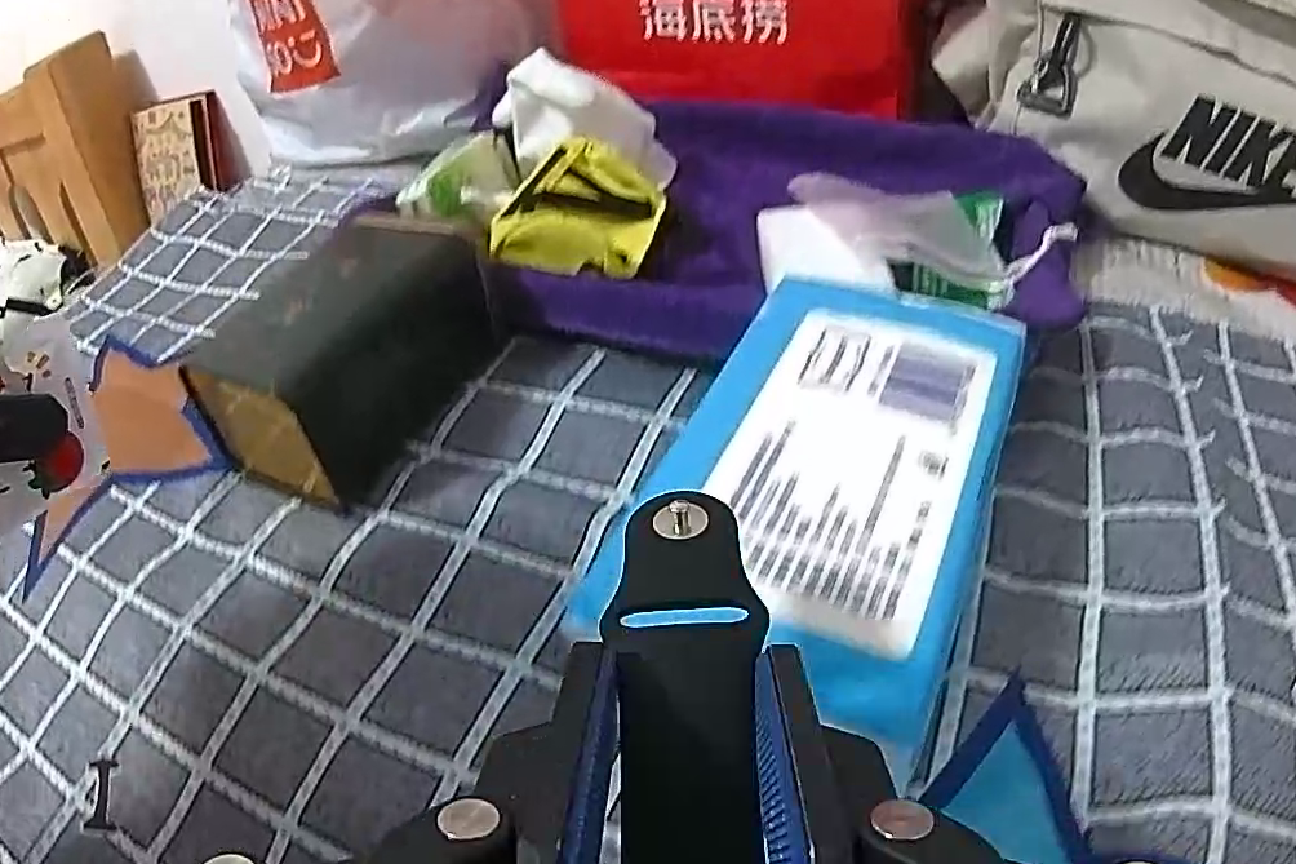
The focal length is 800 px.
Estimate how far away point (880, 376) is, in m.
0.231
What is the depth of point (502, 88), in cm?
47.4
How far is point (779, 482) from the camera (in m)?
0.206
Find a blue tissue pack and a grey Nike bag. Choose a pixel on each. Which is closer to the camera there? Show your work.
Blue tissue pack: pixel (851, 422), depth ≈ 21.9 cm
Grey Nike bag: pixel (1238, 114), depth ≈ 31.9 cm
Comparison: 21.9 < 31.9
Answer: blue tissue pack
